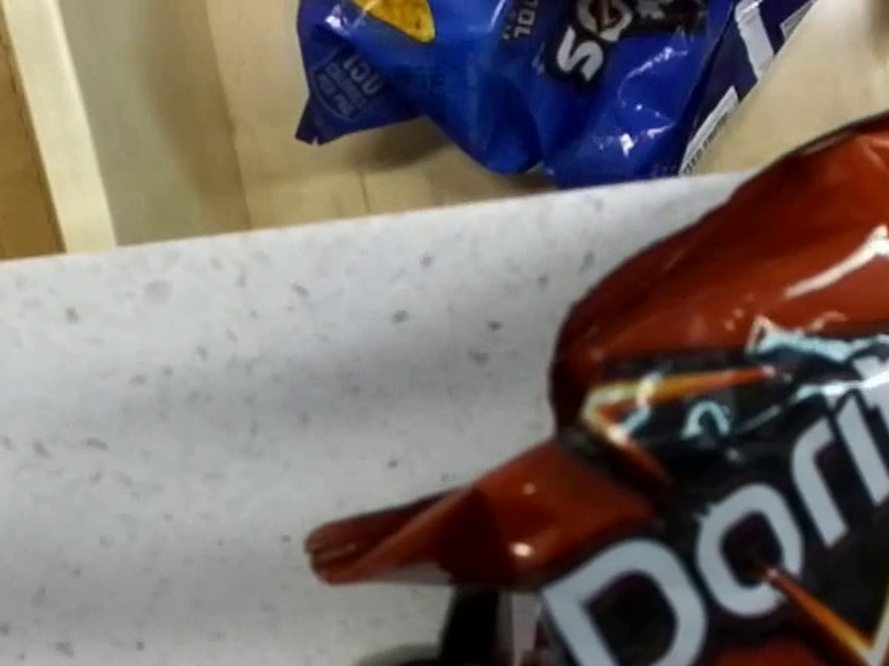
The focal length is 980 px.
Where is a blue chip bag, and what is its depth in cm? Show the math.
Pixel: (583, 91)
Edge pixels: (309, 93), (745, 93)
Size in the image = 745 - 309 = 436 px
True size ≈ 12.1 cm
Distance = focal length × true size / size in the image = 980 × 12.1 / 436 = 27.2 cm
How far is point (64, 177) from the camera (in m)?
0.229
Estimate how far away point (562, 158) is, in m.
0.270
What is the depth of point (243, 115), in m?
0.310
